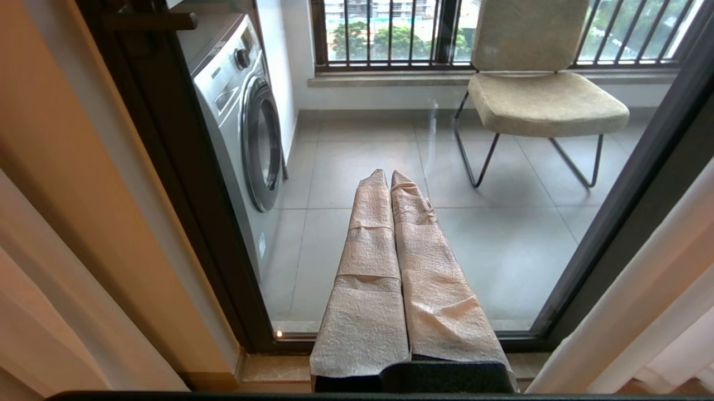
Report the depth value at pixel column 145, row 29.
It's about 1.6 ft away.
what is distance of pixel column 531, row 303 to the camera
Roughly 4.0 ft from the viewpoint.
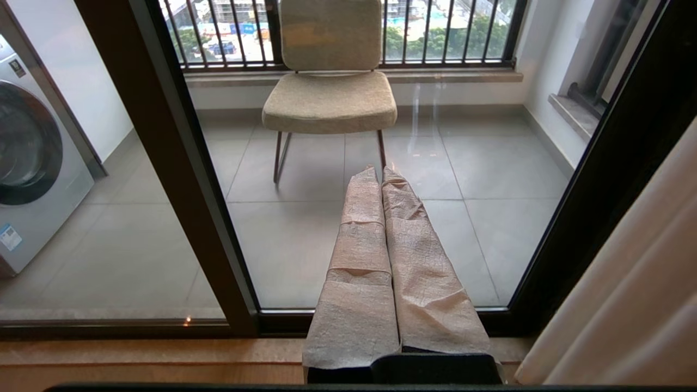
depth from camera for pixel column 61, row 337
It's roughly 3.8 ft from the lens.
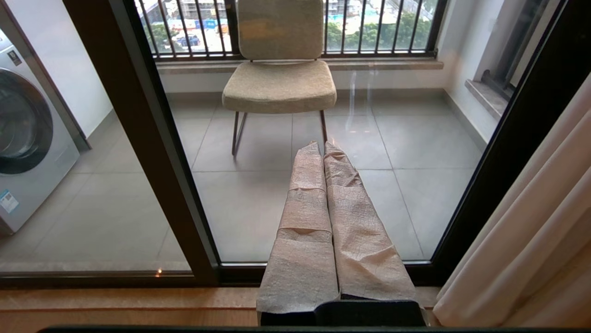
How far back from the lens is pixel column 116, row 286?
The depth is 3.8 ft.
